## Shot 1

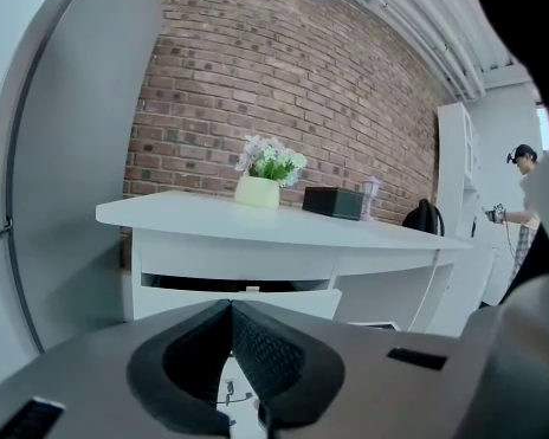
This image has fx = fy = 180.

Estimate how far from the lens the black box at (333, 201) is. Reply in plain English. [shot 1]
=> From the look of it, the black box at (333, 201) is 23.2 inches from the camera.
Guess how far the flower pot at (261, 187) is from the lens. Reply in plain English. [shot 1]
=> Relative to the camera, the flower pot at (261, 187) sits at a depth of 18.3 inches.
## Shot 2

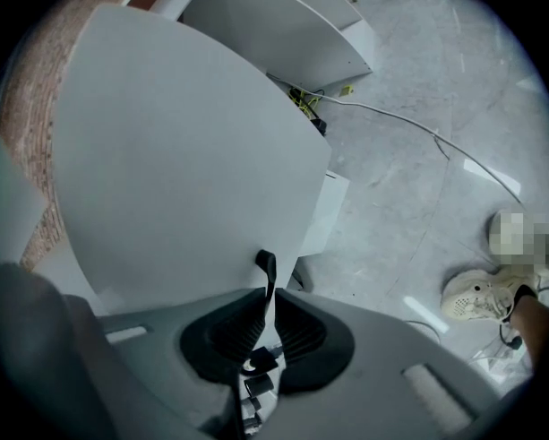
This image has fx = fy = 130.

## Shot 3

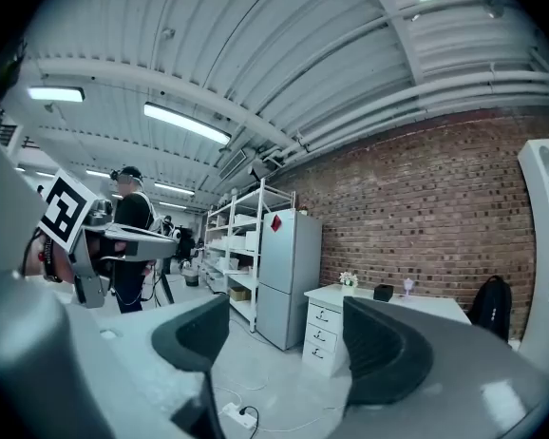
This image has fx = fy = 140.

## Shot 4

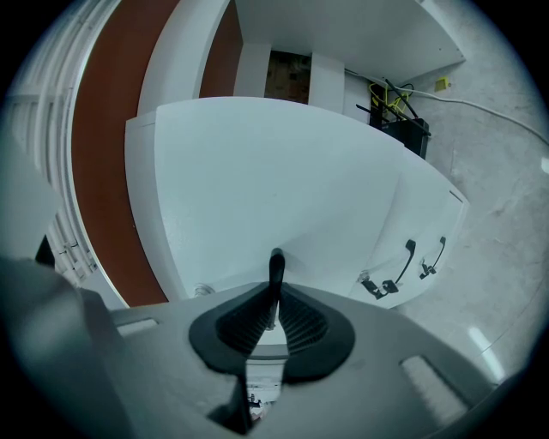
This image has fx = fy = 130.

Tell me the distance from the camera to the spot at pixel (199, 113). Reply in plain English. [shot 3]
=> The camera is separated from the spot at pixel (199, 113) by 70.0 inches.
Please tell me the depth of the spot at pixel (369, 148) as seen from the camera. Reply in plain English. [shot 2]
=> Along the camera's viewing axis, the spot at pixel (369, 148) is 17.2 inches out.
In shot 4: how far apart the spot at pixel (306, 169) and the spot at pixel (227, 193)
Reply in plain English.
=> The distance from the spot at pixel (306, 169) to the spot at pixel (227, 193) is 2.6 inches.
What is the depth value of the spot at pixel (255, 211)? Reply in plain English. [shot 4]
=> Looking through the camera, the spot at pixel (255, 211) is about 4.2 inches away.
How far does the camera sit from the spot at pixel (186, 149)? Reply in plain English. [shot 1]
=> Measured from the camera, the spot at pixel (186, 149) is 25.5 inches away.
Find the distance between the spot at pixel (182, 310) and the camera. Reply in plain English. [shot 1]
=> The depth at the spot at pixel (182, 310) is 3.2 inches.
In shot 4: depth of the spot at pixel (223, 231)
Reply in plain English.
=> Relative to the camera, the spot at pixel (223, 231) sits at a depth of 4.4 inches.
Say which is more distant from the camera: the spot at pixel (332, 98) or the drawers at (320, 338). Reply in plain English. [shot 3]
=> Comparing the spot at pixel (332, 98) with the drawers at (320, 338), the object at greater depth is the spot at pixel (332, 98).
